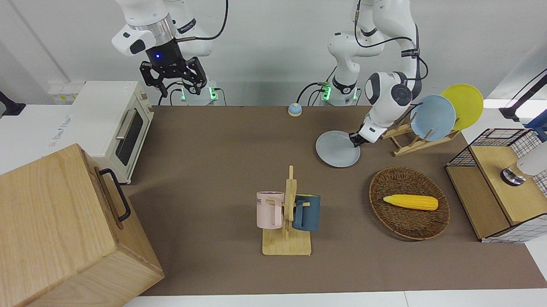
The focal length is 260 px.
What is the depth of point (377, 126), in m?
0.898
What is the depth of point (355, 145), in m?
1.102
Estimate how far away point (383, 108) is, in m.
0.830
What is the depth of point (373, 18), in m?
0.854
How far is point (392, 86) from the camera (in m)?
0.802
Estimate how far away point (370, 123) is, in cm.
91.0
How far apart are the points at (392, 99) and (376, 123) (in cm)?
11.5
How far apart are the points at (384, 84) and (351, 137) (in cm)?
25.1
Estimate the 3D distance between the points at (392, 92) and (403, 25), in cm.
22.3
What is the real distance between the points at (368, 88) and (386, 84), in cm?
6.9
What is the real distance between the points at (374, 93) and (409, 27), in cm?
22.6
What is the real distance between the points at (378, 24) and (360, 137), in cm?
39.8
